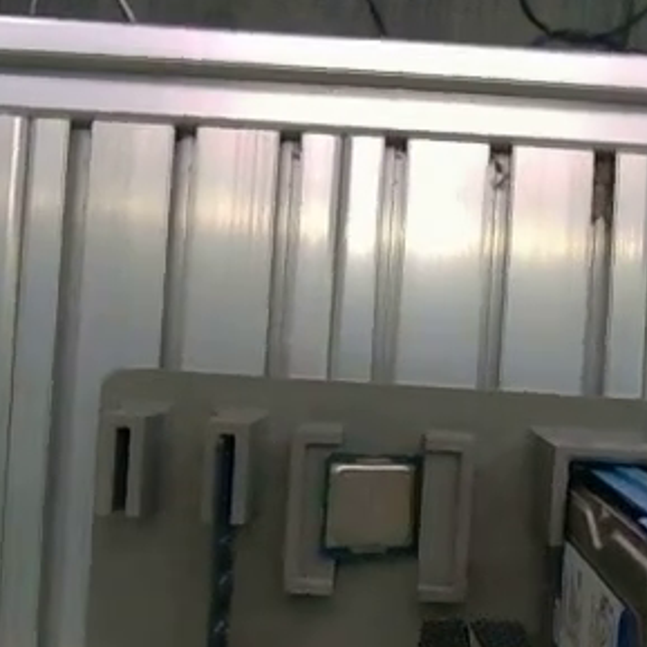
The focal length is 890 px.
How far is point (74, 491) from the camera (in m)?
0.334
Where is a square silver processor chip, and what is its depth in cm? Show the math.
Location: (368, 489)
Edges: (368, 554), (372, 460)
Size in the image = √((372 − 368)² + (554 − 460)²) = 94 px
True size ≈ 3.4 cm
Depth = focal length × true size ÷ size in the image = 890 × 3.4 ÷ 94 = 32.2 cm
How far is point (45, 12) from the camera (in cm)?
118.8
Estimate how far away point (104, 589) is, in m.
0.325
